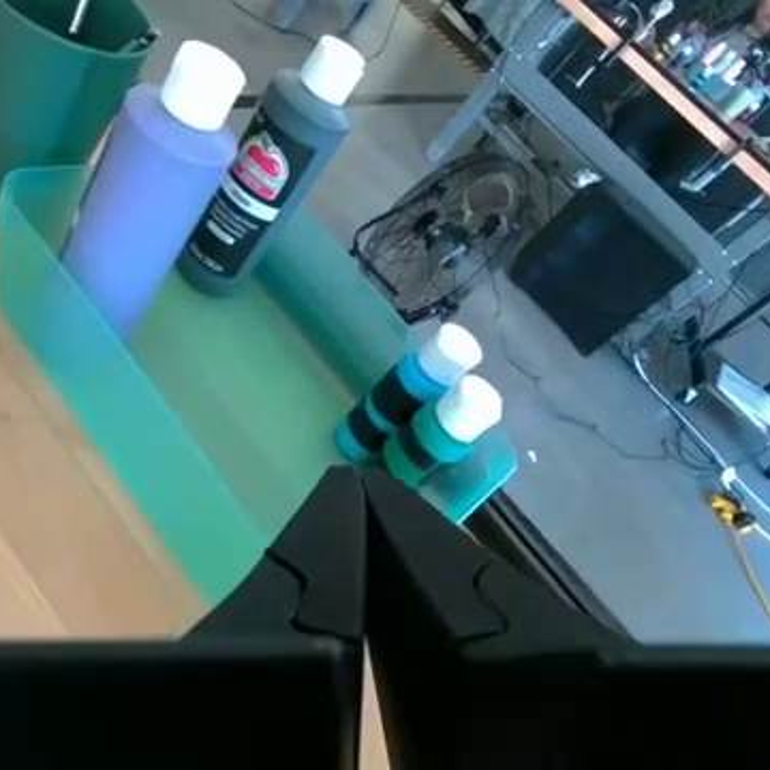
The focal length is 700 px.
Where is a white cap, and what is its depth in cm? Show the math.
Location: (204, 84)
Edge pixels: (183, 123), (219, 50)
Apparent size = √((219 - 183)² + (123 - 50)²) = 81 px
Real size ≈ 3.1 cm
Depth = focal length × real size / apparent size = 700 × 3.1 / 81 = 26.8 cm
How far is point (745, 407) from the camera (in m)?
2.798
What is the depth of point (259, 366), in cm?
42.6
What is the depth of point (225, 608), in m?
0.064
